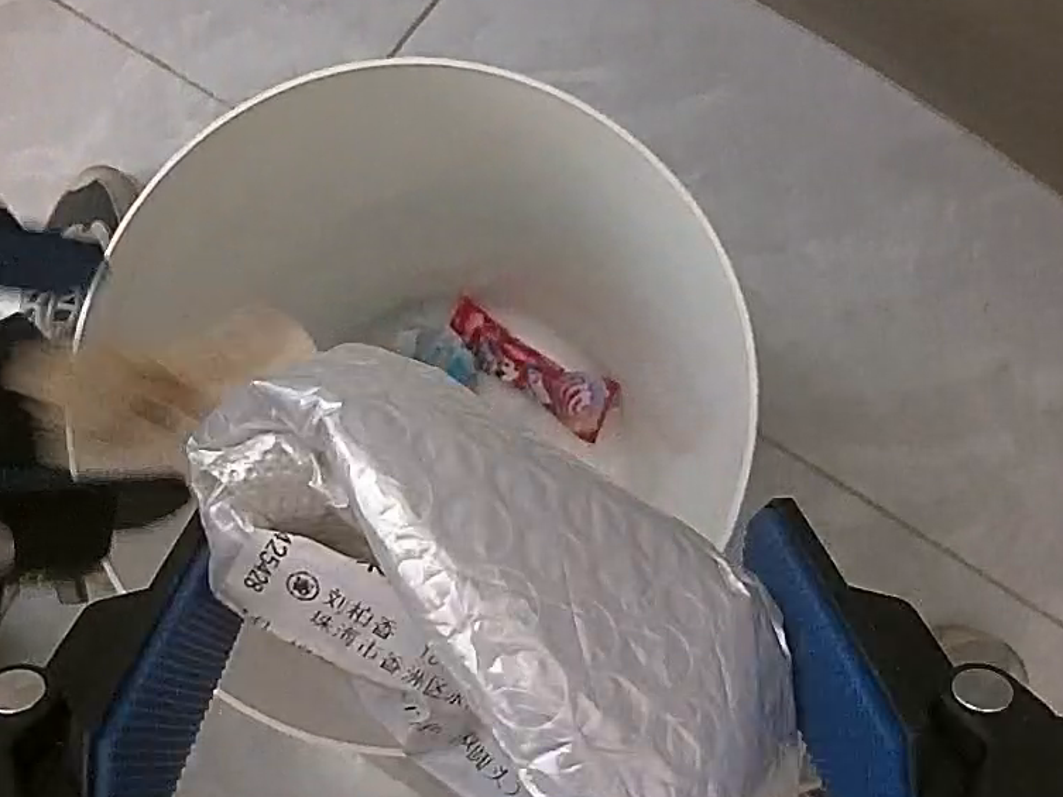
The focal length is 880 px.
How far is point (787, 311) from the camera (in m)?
0.554
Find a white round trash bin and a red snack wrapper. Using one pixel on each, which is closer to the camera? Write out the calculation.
White round trash bin: at (355, 193), depth: about 39.2 cm
Red snack wrapper: at (582, 398), depth: about 50.7 cm
Compare the depths: 39.2 < 50.7
Closer: white round trash bin
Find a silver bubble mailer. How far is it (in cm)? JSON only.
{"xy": [528, 621], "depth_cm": 7.9}
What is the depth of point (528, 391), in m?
0.523
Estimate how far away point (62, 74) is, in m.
0.632
